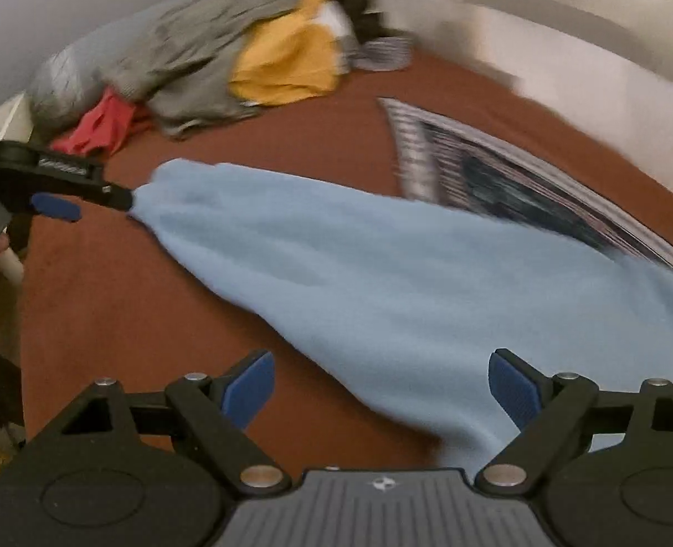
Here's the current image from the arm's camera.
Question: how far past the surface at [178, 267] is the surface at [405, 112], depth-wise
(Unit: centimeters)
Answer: Just about 13.4 centimeters.

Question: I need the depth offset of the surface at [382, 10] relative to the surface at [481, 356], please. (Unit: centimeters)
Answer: 40.8 centimeters farther.

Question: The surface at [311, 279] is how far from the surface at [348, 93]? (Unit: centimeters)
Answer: I get 35.0 centimeters.

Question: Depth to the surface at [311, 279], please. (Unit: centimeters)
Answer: That's 30.3 centimeters.

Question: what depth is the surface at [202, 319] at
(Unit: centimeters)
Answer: Roughly 30.7 centimeters from the viewpoint.

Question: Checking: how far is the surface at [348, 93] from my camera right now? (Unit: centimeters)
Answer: It's 54.0 centimeters away.

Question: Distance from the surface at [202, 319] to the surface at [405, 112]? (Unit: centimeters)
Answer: Close to 34.9 centimeters.

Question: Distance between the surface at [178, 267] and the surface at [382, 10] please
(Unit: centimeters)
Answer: Close to 59.7 centimeters.

